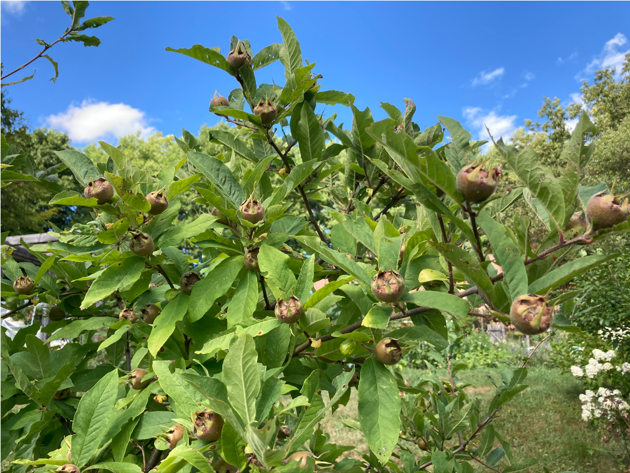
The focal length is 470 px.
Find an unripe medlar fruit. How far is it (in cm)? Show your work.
Location: (477, 182)
Endpoints: (457, 188), (500, 175)
Span in the image = √((500 - 457)² + (188 - 175)²) = 45 px
True span ≈ 3.7 cm
Depth = focal length × true span / span in the image = 470 × 3.7 / 45 = 38.6 cm
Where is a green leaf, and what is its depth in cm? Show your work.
Location: (379, 409)
Endpoints: (372, 357), (384, 463)
Span in the image = √((384 - 372)² + (463 - 357)²) = 107 px
True span ≈ 10.5 cm
Depth = focal length × true span / span in the image = 470 × 10.5 / 107 = 46.1 cm
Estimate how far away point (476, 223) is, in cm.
41.5
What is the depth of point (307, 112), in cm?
66.6
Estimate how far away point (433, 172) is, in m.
0.383
